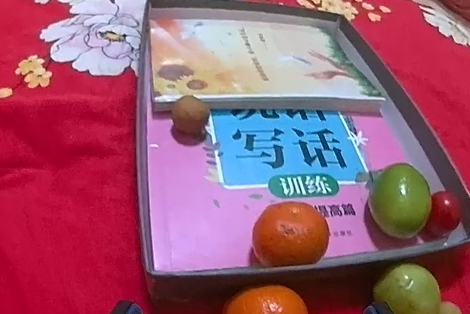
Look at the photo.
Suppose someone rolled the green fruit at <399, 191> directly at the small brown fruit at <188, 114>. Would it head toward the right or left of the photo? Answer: Left
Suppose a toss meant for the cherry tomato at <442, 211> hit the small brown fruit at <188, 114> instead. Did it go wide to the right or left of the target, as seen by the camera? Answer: Left
